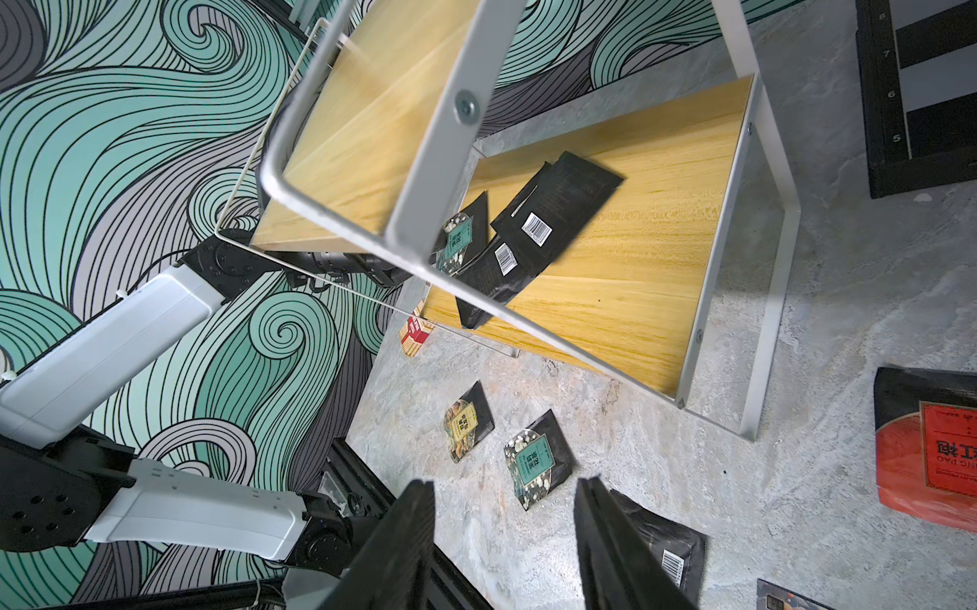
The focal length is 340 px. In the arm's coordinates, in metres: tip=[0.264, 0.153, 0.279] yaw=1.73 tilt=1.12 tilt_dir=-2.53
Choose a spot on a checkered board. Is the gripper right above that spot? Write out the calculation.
Checkered board: at (888, 116)
Spot straight below the gripper: (731, 495)
Offset right in the picture ≈ 0.175 m
Offset up in the picture ≈ 0.236 m
Picture right, in the arm's axes = (cos(yaw), sin(yaw)) = (cos(1.73), sin(1.73)) = (-0.159, 0.987)
Picture up, in the arm's axes = (-sin(yaw), cos(yaw)) = (-0.987, -0.159)
Move = offset right × picture right + offset up × picture up = 0.175 × (-0.159, 0.987) + 0.236 × (-0.987, -0.159) = (-0.261, 0.135) m
New position = tip + move = (0.264, 0.153) + (-0.261, 0.135) = (0.003, 0.288) m
Distance to move = √((-0.261)² + 0.135²) = 0.294 m
Lined up (within 0.02 m)? 0.294 ≥ 0.02, so no
